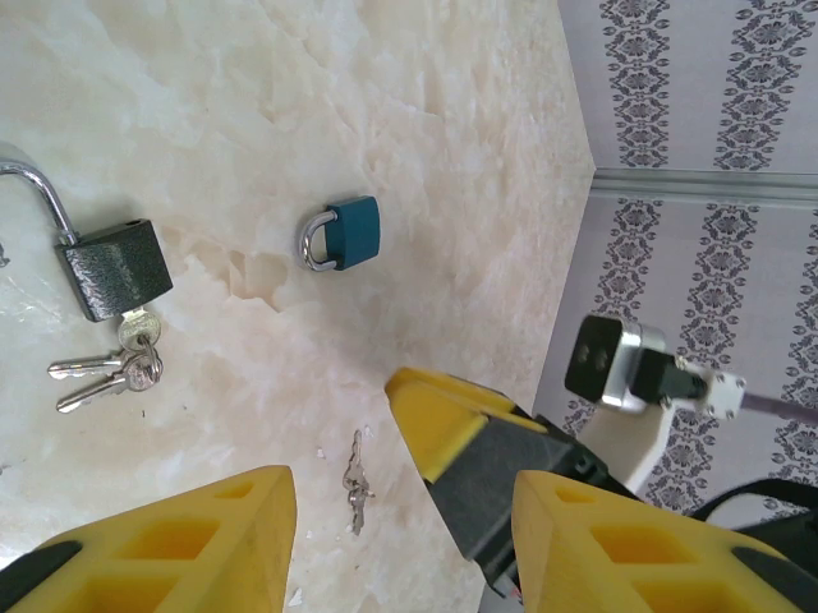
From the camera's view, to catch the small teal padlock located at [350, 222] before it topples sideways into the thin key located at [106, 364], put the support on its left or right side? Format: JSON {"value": "left"}
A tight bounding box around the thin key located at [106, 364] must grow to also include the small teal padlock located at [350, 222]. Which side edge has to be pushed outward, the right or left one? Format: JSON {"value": "right"}
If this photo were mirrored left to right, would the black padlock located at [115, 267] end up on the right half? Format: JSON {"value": "yes"}
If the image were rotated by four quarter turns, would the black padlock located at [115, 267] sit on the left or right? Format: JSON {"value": "left"}
